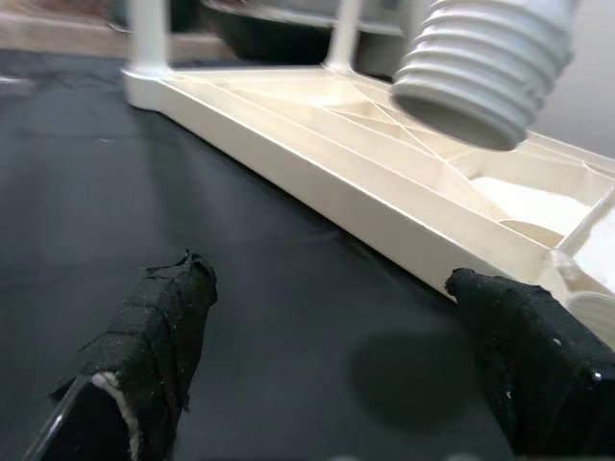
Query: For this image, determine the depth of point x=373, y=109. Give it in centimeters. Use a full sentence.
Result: The range from the camera to point x=373, y=109 is 49.0 cm.
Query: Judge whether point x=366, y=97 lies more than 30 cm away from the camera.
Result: Yep.
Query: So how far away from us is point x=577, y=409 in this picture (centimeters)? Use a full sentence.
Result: The camera is separated from point x=577, y=409 by 6.1 cm.
